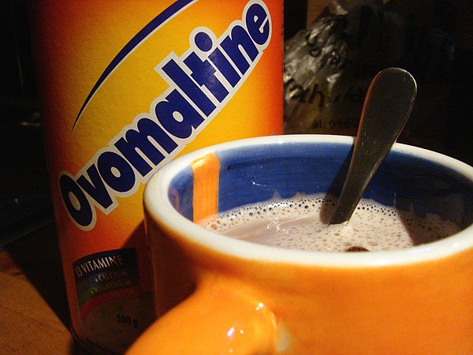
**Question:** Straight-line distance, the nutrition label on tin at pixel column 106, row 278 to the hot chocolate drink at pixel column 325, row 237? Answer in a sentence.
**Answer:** It comes to 7.4 cm.

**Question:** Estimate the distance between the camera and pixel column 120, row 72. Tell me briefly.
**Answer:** About 20.5 cm.

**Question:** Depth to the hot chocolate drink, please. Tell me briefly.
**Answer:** Approximately 20.4 cm.

